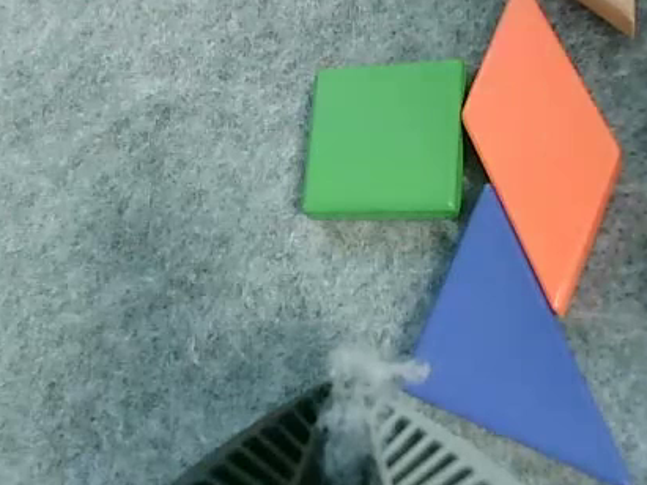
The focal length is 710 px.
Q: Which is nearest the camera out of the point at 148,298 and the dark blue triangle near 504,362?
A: the dark blue triangle near 504,362
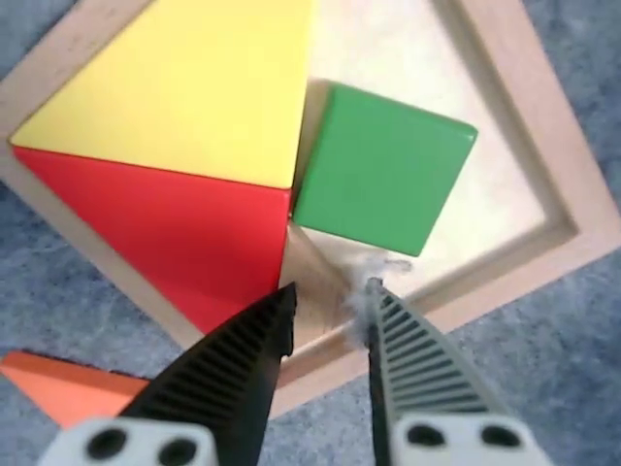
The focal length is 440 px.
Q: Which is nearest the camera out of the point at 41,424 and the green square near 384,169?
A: the green square near 384,169
